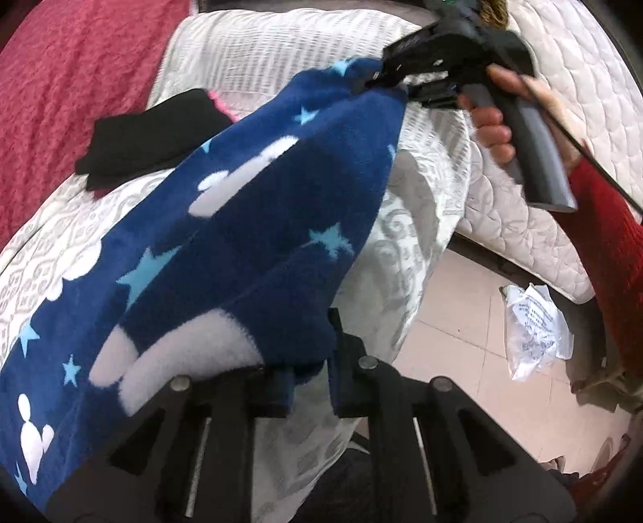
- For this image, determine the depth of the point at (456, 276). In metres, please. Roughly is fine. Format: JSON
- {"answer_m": 0.70}
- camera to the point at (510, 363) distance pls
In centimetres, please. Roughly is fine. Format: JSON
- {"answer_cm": 50}
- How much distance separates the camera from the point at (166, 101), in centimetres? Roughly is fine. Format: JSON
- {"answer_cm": 37}
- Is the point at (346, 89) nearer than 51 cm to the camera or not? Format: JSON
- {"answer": true}
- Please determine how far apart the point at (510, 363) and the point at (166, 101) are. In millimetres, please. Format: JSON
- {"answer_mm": 1101}
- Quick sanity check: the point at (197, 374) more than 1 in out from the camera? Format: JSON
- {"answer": true}
